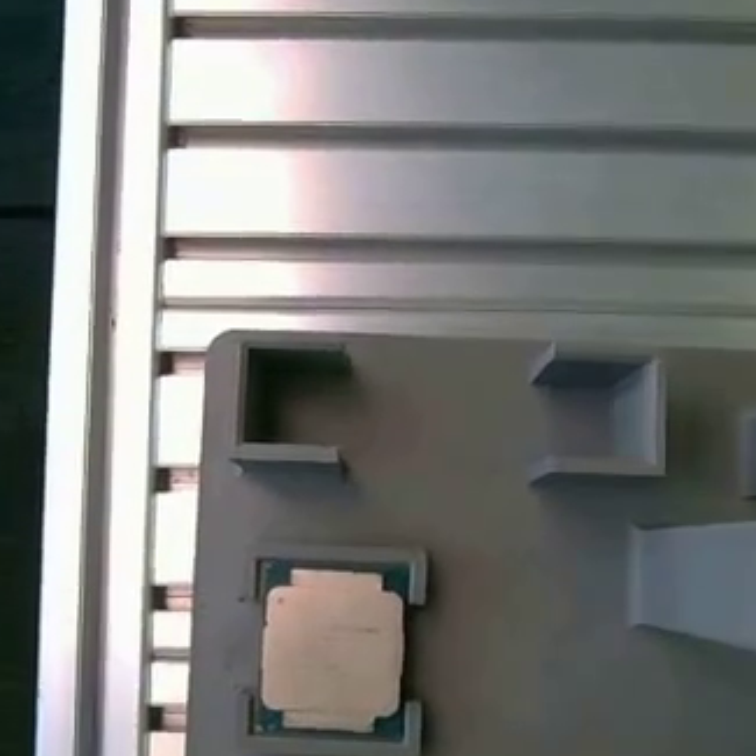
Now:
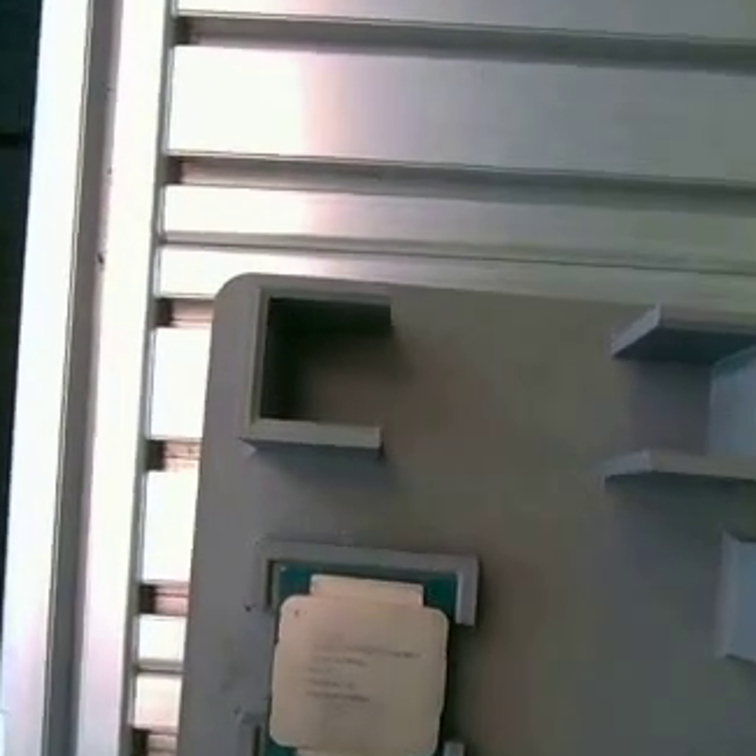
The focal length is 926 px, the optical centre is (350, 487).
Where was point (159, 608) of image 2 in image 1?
[168, 605]
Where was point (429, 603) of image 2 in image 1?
[387, 588]
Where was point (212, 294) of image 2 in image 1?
[205, 347]
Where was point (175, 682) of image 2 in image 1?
[183, 666]
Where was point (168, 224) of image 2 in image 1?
[167, 291]
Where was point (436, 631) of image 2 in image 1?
[393, 611]
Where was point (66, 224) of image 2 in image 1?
[84, 294]
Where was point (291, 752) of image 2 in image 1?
[280, 715]
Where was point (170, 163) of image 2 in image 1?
[167, 243]
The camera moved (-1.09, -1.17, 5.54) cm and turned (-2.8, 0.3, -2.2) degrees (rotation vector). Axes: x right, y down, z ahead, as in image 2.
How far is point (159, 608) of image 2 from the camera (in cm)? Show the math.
Match in image 1: (168, 605)
Lens distortion: small
Without the rotation = (168, 605) rotated by (2.8, -0.3, 2.2) degrees = (160, 552)
Disparity in y = 552 - 608 = -56 px
Pixels from centre = 552 - 487 = 65 px
Depth = (focal length · move down - pixels from centre · move ahead) / disparity = (926 · (-1.17) - 65 · 5.54) / (-56) = (-1083.42 - 360.1) / (-56) = -1443.52 / (-56) = 25.8 cm
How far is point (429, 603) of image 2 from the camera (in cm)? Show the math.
Match in image 1: (387, 588)
Lens distortion: small
Without the rotation = (387, 588) rotated by (2.8, -0.3, 2.2) degrees = (379, 544)
Disparity in y = 544 - 603 = -59 px
Pixels from centre = 544 - 487 = 57 px
Depth = (focal length · move down - pixels from centre · move ahead) / disparity = (926 · (-1.17) - 57 · 5.54) / (-59) = (-1083.42 - 315.78) / (-59) = -1399.2 / (-59) = 23.7 cm
